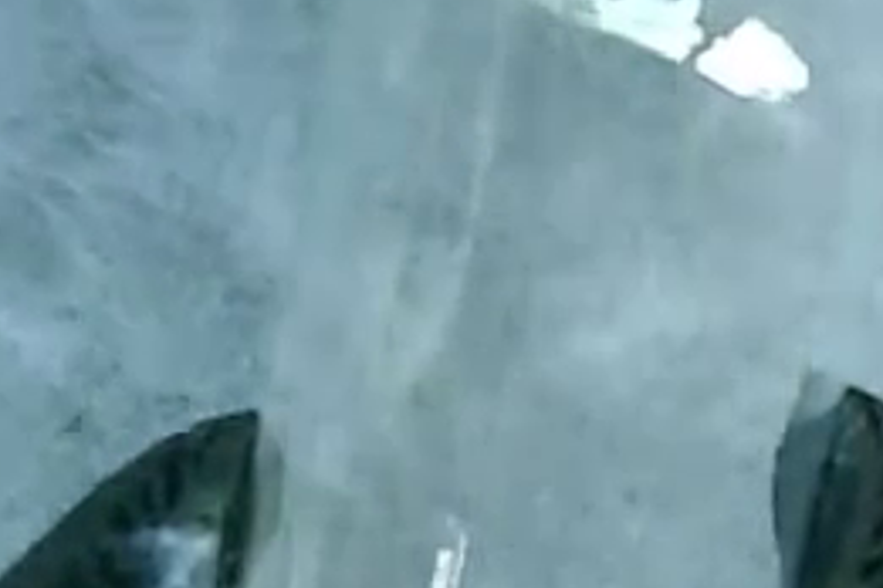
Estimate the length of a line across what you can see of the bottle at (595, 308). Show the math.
Physical span: about 4.6 cm
Endpoints: (303, 260), (807, 343)
Span in pixels = sqrt((807 - 303)^2 + (343 - 260)^2) = 511 px
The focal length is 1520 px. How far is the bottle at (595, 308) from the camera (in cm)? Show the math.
Depth = focal length * physical span / span in pixels = 1520 * 4.6 / 511 = 13.7 cm
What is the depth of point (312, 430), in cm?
13.6
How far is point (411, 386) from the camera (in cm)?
13.4
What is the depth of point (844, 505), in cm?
11.2
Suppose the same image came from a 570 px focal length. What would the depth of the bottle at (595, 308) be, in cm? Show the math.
Depth = focal length * physical span / span in pixels = 570 * 4.6 / 511 = 5.1 cm
